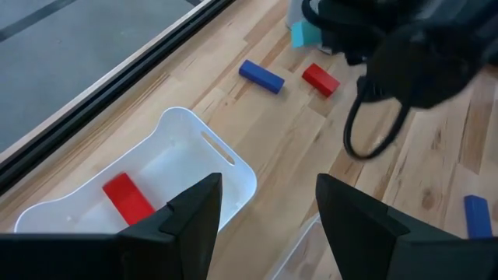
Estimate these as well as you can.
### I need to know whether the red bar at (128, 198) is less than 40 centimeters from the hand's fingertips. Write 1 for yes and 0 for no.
1

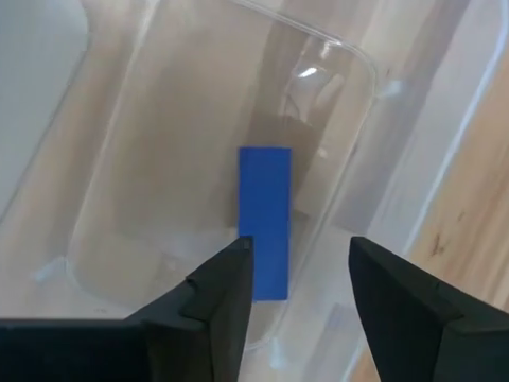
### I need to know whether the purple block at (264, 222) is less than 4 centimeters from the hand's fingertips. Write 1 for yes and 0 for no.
0

